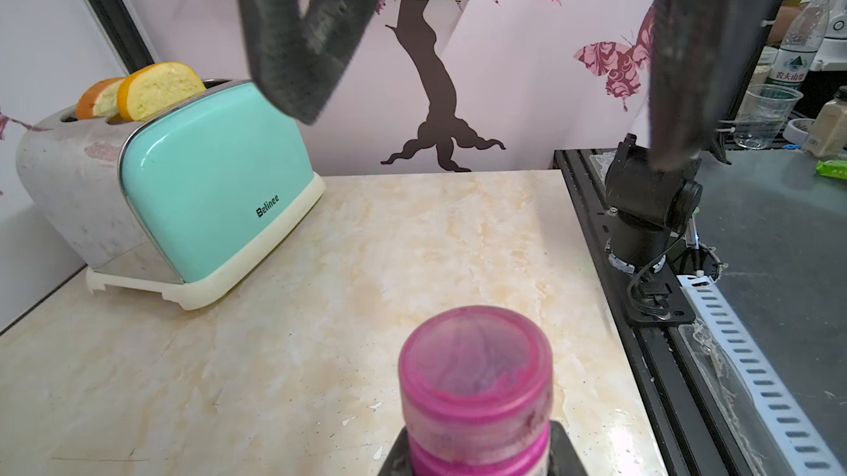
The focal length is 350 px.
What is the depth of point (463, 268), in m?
0.463
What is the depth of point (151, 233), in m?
0.362
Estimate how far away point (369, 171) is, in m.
0.741
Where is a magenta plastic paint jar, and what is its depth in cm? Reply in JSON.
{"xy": [476, 356], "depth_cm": 7.5}
